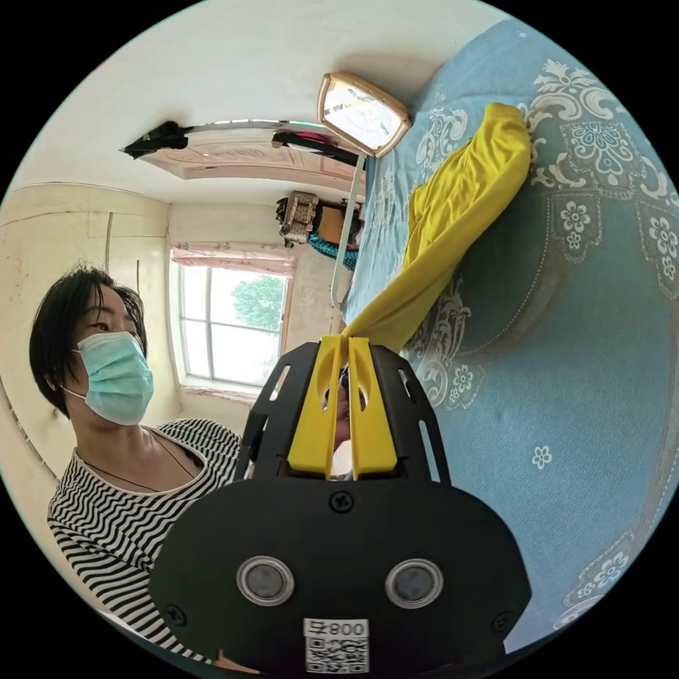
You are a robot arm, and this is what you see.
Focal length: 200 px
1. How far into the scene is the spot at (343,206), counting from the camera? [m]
approx. 2.22 meters
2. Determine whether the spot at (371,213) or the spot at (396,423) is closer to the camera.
the spot at (396,423)
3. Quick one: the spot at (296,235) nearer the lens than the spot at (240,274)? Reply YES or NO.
YES
